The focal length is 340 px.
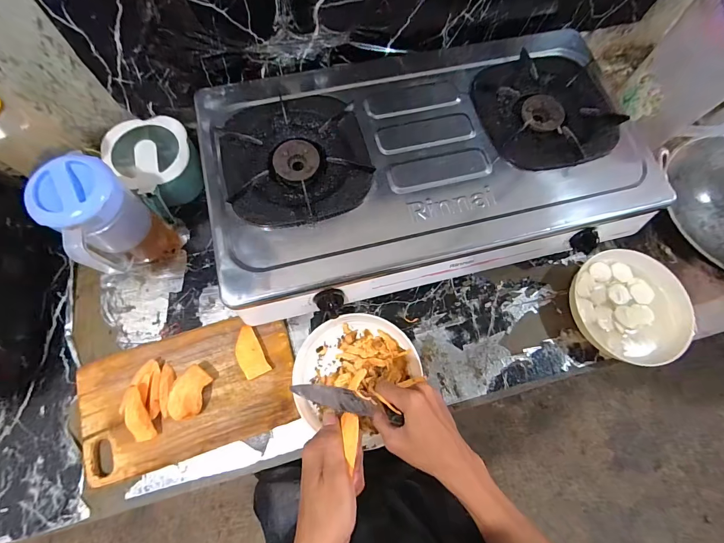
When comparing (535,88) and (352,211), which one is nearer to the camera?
(352,211)

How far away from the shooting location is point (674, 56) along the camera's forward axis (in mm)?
530

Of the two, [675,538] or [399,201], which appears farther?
[675,538]

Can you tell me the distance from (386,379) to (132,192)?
47.9 centimetres

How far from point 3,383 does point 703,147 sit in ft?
3.883

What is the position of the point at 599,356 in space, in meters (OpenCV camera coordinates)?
(0.391, 0.140, 0.565)

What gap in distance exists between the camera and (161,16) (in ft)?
1.522

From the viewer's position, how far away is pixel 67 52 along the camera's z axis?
0.473 meters

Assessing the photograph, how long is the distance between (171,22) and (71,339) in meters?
0.498

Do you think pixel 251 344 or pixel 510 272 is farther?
pixel 510 272

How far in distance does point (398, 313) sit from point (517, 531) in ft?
1.048

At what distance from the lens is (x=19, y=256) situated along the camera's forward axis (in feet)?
1.730

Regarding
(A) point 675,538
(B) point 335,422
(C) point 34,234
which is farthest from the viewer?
(A) point 675,538

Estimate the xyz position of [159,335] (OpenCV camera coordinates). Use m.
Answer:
(-0.327, 0.104, 0.554)

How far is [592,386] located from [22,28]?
5.550 feet

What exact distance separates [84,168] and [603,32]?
91.6cm

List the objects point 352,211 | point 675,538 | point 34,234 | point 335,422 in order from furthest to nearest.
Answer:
point 675,538
point 34,234
point 352,211
point 335,422

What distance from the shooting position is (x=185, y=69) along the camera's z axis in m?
0.537

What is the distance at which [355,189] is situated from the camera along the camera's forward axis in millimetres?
505

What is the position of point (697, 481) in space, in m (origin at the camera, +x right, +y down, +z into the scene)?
(1.157, 0.724, 1.181)

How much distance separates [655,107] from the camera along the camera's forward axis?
58.7cm

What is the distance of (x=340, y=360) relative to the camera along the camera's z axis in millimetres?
549

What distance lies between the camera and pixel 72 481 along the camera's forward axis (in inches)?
19.05
